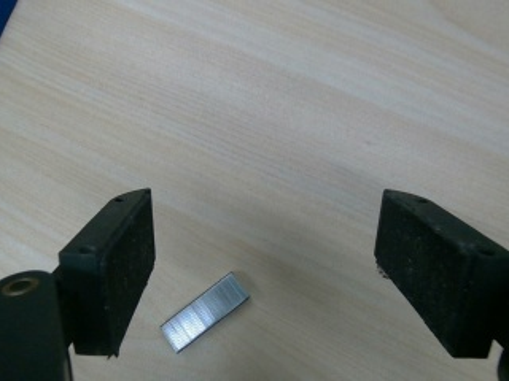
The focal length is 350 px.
Across, is the staple strip bigger than 2.8 cm? (yes/no) Answer: No
Could you tell me how long the staple strip is in the real world? Answer: 3.6 cm
